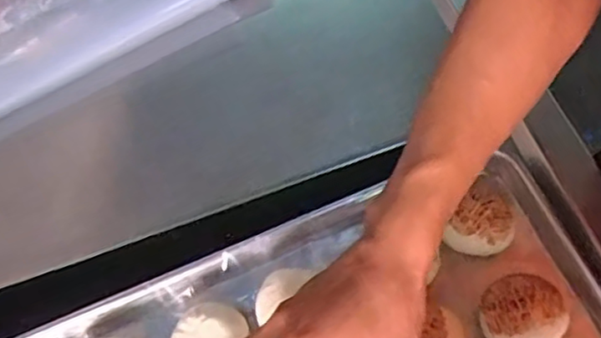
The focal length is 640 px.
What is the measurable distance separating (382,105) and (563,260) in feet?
0.70

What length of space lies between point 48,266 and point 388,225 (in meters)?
0.32

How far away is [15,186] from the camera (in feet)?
2.01

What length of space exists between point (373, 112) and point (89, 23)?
306 millimetres

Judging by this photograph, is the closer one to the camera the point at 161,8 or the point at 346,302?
the point at 346,302

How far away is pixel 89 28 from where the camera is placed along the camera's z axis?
0.67 m

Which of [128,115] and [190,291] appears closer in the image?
[190,291]

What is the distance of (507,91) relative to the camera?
390mm

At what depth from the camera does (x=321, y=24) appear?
0.67 metres

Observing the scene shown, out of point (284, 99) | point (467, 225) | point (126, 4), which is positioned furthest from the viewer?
point (126, 4)

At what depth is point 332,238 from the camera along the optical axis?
0.53 meters

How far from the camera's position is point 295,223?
1.684ft

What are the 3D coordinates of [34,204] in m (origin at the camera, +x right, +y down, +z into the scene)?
(-0.229, 0.028, 0.605)

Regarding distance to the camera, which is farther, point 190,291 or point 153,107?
point 153,107

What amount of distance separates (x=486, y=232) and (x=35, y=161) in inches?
16.01

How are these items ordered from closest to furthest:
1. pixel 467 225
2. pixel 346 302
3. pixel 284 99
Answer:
pixel 346 302 → pixel 467 225 → pixel 284 99

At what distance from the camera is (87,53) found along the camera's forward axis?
0.66m

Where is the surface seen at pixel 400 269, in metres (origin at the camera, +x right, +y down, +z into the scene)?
(0.060, 0.058, 0.379)

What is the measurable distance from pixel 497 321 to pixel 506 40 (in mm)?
197

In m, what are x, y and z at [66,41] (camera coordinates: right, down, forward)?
(-0.231, -0.129, 0.663)

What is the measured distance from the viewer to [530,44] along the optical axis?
38.8 centimetres

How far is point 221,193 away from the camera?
1.845ft

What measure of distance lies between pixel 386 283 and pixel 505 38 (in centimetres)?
16.6
